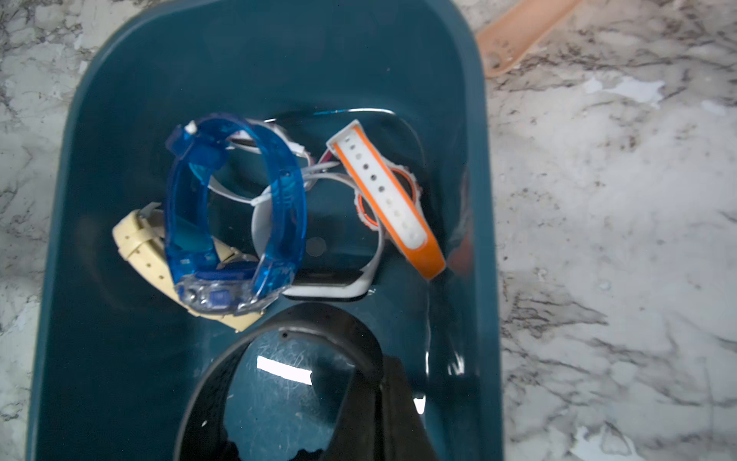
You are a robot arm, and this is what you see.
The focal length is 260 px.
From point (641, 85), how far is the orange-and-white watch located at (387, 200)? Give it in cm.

Somewhere around 13.7 centimeters.

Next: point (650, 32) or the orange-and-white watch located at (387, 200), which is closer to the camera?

The orange-and-white watch located at (387, 200).

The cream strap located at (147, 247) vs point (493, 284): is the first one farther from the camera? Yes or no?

yes

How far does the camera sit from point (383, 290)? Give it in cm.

Approximately 13.3 centimeters.

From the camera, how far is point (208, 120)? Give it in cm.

It's about 10.8 centimeters away.

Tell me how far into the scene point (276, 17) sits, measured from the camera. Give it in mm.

Estimated at 101 millimeters.

